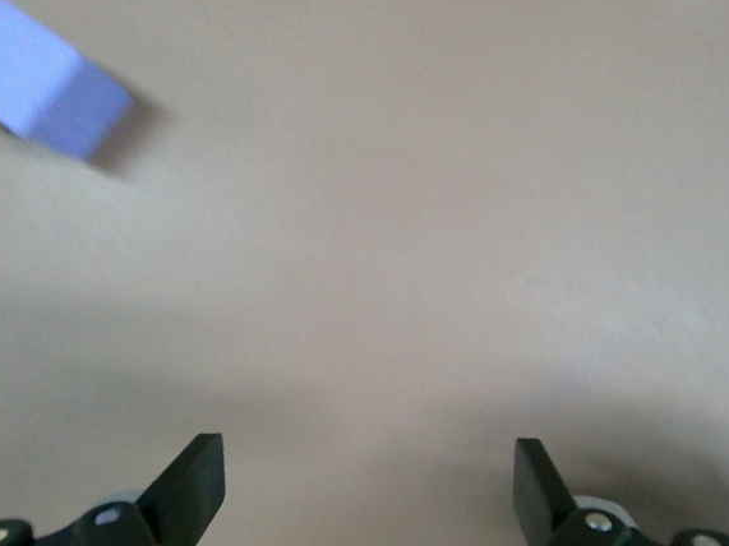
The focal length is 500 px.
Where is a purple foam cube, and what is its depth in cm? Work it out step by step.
Location: (52, 97)
Edges: (5, 127), (67, 43)
Size in pixels = √((67 - 5)² + (127 - 43)²) = 104 px
Physical size ≈ 6.0 cm
Depth = focal length · physical size / size in pixels = 500 · 6.0 / 104 = 28.8 cm
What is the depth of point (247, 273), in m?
0.343
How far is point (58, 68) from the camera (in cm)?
28.3
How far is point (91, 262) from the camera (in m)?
0.337
